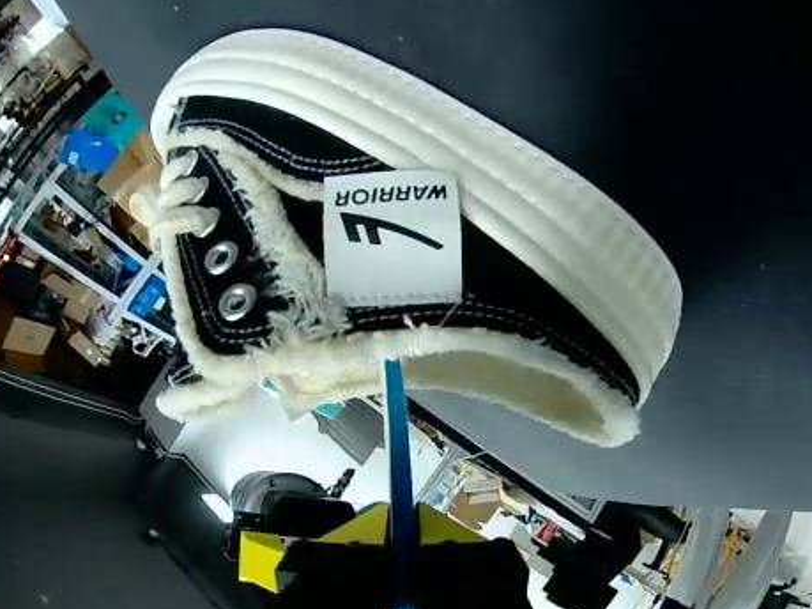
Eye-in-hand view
please estimate depth for the white square label
A: 0.088 m
B: 0.181 m
Answer: A
Does the white square label have a width larger than 0.02 m?
A: No
B: Yes
Answer: B
